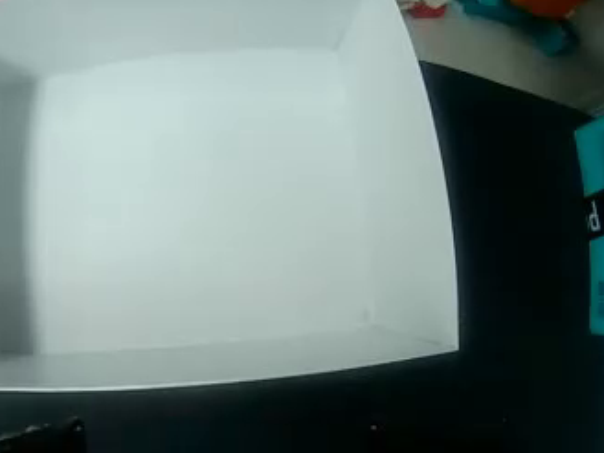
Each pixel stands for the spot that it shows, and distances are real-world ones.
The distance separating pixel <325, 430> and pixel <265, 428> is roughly 5.9 centimeters.
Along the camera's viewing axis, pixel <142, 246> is 32.2 centimeters out.
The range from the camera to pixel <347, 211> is 36.5 centimeters.
